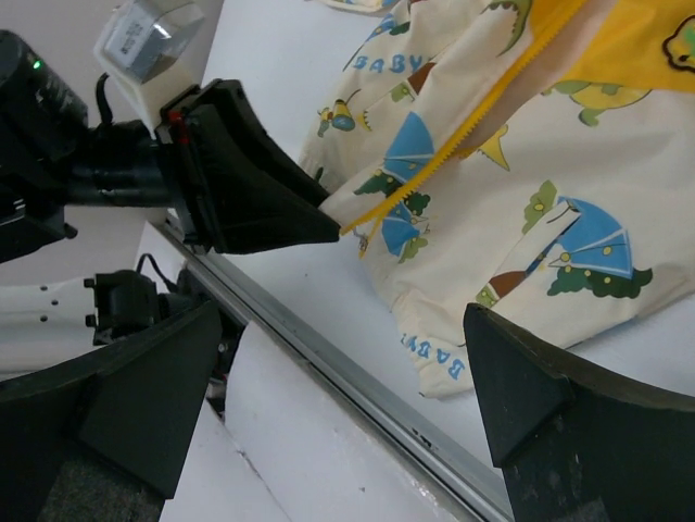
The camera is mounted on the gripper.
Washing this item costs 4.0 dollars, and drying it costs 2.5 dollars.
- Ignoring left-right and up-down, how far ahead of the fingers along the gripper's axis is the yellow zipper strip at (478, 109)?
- ~187 millimeters
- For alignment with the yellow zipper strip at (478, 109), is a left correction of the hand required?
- no
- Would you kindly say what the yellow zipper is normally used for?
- Opening and closing clothing
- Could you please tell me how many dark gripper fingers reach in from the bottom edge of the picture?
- There are two dark gripper fingers at the bottom edge.
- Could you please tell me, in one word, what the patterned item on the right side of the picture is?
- Jacket
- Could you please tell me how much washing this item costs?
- 4.0 dollars
